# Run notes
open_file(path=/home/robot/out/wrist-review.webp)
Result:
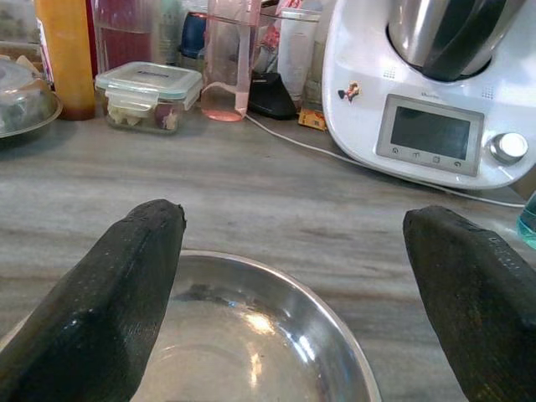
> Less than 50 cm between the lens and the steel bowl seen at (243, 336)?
Yes.
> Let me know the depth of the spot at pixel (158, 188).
~32.7 cm.
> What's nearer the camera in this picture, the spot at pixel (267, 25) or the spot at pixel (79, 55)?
The spot at pixel (79, 55).
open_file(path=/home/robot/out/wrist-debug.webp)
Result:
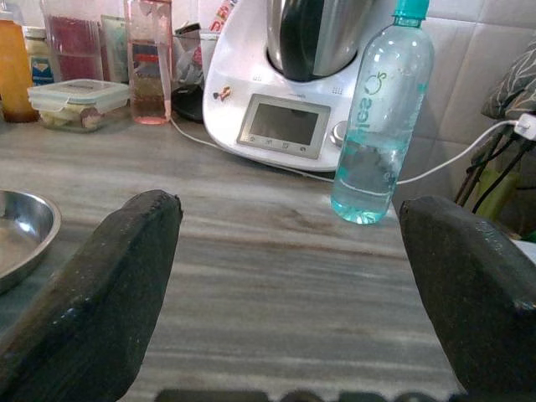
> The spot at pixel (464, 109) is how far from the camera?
~72.4 cm.
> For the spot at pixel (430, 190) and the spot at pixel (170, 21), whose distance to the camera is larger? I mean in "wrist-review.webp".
The spot at pixel (170, 21).
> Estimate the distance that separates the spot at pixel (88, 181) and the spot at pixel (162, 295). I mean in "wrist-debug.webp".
~37.3 cm.
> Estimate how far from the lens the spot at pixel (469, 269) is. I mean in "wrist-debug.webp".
~6.9 cm.
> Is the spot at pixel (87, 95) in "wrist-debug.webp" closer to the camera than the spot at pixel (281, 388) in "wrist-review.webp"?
No.
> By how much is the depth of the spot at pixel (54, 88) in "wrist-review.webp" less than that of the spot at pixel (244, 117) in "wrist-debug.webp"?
8.6 cm.
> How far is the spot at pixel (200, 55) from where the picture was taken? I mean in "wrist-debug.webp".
~68.6 cm.
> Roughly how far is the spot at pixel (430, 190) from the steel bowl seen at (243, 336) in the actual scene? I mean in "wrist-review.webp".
~33.8 cm.
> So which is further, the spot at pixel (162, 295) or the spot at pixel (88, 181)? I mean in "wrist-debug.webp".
The spot at pixel (88, 181).
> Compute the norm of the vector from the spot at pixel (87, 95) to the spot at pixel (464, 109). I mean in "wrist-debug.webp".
~73.9 cm.
